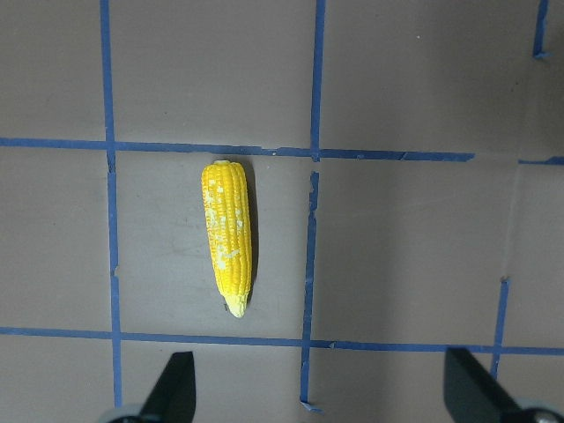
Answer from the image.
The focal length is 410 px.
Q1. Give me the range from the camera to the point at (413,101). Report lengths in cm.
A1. 46.3 cm

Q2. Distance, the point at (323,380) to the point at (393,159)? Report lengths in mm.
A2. 290 mm

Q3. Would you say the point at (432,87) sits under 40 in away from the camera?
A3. yes

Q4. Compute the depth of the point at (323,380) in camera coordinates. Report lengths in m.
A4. 0.523 m

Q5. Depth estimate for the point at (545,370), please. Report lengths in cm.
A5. 51.8 cm

